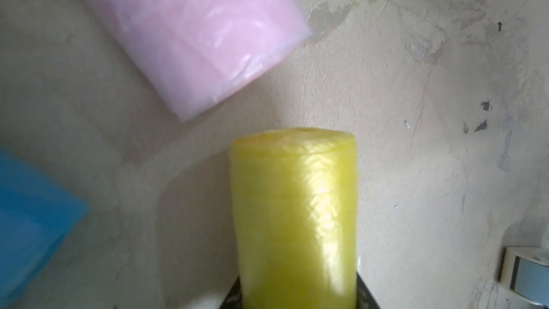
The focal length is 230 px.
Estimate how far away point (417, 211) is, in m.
0.167
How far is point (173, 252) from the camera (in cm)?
9.0
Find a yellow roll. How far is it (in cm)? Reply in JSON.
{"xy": [289, 252], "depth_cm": 6.1}
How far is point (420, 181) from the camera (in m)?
0.166
